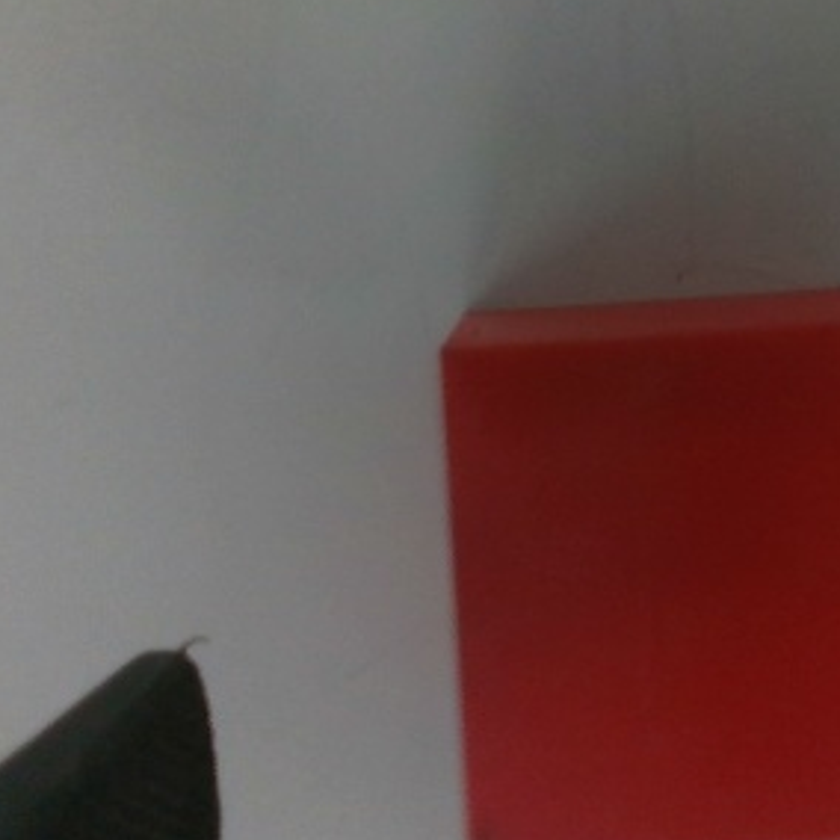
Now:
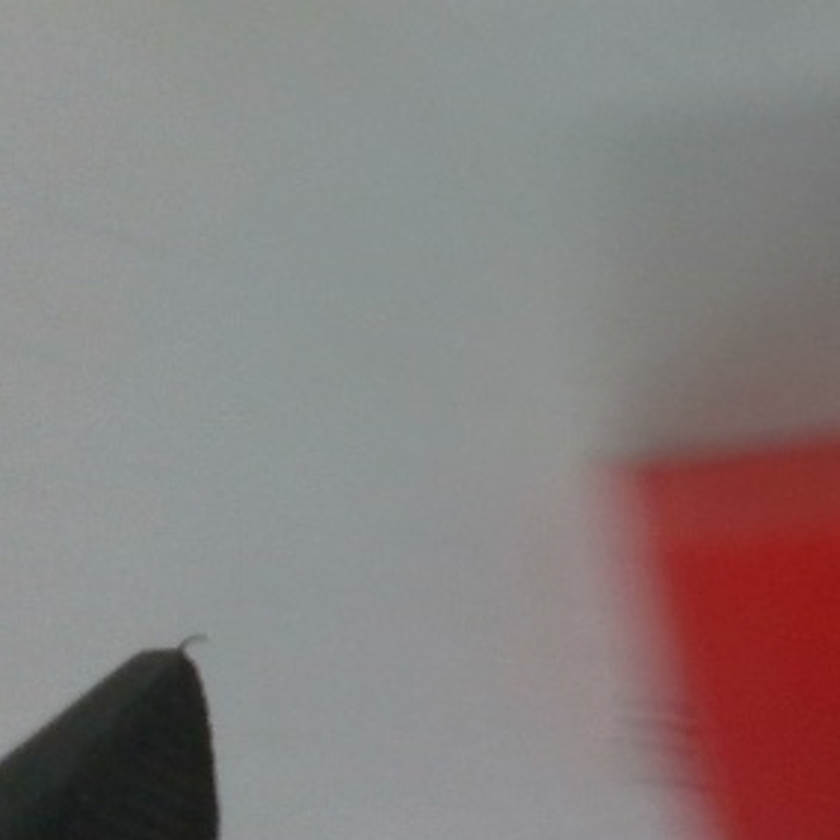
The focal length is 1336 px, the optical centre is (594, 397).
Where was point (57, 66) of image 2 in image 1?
out of view
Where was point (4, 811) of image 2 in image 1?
on the gripper
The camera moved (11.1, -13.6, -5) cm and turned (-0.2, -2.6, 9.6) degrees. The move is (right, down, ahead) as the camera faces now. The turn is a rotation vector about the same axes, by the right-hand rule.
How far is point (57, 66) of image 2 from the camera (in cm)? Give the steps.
Same point in image 1: out of view, so can't triangulate
Depth by eye ≈ 19.0 cm
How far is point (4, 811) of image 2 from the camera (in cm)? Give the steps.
Same point in image 1: it moves with the camera, so can't triangulate
Depth by eye ≈ 8.6 cm
